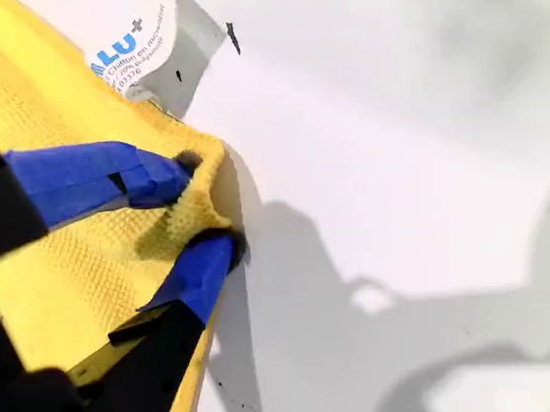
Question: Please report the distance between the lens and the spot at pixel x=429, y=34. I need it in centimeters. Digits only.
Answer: 9.5

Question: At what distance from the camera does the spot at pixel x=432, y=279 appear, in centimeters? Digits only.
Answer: 10.9

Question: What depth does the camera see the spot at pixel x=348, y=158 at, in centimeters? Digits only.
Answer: 11.1

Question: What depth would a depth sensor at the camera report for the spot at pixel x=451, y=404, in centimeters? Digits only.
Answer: 11.5

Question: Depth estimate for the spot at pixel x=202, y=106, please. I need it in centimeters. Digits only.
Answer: 12.7

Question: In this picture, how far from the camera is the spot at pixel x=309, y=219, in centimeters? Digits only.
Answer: 12.1

